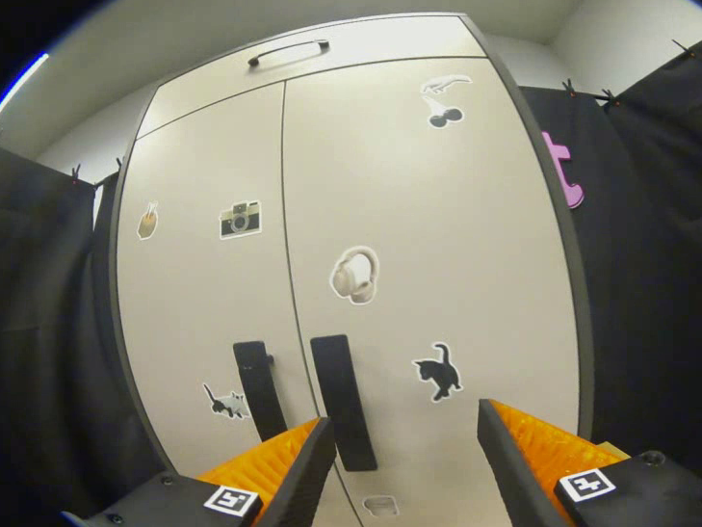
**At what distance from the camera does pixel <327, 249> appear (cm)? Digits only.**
29.0

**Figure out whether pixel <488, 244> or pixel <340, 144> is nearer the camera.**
pixel <488, 244>

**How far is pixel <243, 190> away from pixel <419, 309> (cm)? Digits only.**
23.2

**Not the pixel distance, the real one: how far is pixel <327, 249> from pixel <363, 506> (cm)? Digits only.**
33.2

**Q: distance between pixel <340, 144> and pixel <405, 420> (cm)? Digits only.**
32.1

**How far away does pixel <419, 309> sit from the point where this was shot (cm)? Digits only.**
26.7

